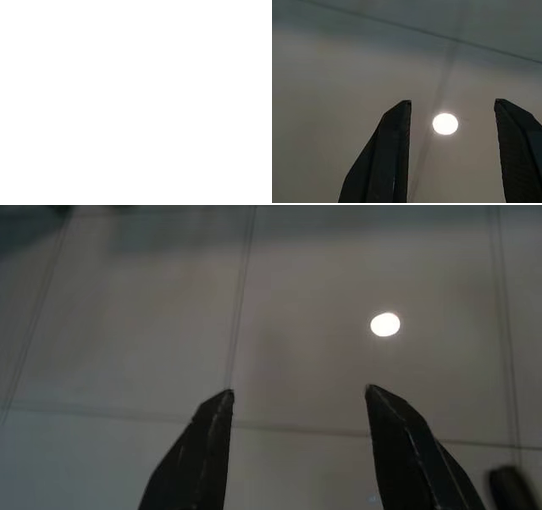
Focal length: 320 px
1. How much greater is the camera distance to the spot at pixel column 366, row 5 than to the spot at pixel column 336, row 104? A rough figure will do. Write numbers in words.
one hundred thirty-one millimetres
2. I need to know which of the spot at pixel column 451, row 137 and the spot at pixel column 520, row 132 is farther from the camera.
the spot at pixel column 451, row 137
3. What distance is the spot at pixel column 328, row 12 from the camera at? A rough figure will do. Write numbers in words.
nine hundred fifty-two millimetres
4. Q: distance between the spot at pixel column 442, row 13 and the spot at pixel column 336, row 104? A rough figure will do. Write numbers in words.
four hundred eighteen millimetres
